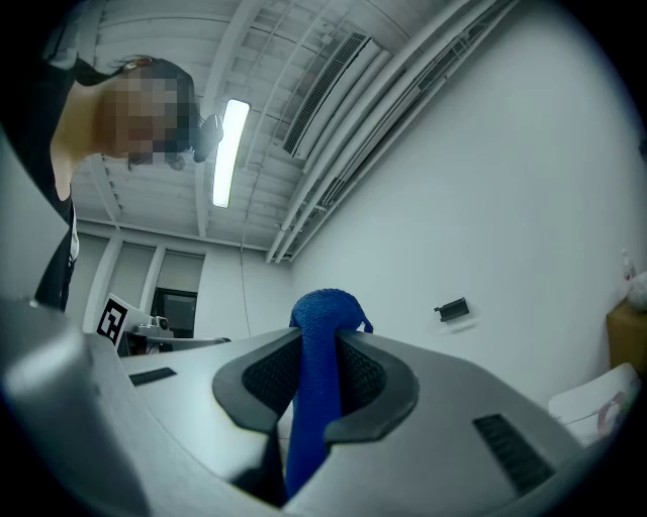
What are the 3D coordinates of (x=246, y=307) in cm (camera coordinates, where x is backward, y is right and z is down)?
(-215.8, -115.1, 83.6)

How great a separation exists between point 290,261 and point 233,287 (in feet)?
3.717

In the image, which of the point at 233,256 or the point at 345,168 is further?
the point at 233,256

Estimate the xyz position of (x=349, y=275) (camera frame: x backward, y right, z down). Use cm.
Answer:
(-155.2, 29.7, 22.3)

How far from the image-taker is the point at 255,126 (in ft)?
3.969

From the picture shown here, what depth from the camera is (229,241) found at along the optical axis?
2388 mm

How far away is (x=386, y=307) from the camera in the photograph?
1.112 m

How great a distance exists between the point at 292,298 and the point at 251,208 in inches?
64.97

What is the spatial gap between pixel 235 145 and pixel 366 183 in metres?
1.336

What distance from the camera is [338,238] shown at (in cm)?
180.2

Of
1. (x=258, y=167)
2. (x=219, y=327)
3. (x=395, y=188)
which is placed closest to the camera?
(x=395, y=188)

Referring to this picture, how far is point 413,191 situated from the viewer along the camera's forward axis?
3.405ft

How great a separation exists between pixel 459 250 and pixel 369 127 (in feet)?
4.041

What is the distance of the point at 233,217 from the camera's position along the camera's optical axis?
85.90 inches

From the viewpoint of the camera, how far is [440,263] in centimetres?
82.4

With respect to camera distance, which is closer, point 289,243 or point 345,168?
point 345,168

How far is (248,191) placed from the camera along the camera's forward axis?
1863 millimetres
